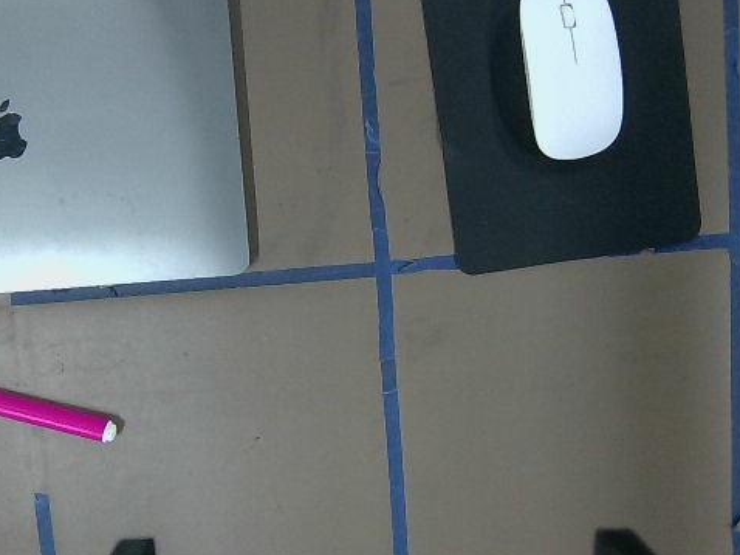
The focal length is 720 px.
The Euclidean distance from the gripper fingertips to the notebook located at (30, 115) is 40.1 cm.
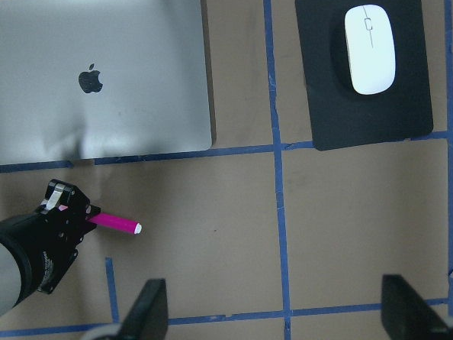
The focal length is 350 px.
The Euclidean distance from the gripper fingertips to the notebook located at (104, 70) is 40.2 cm.
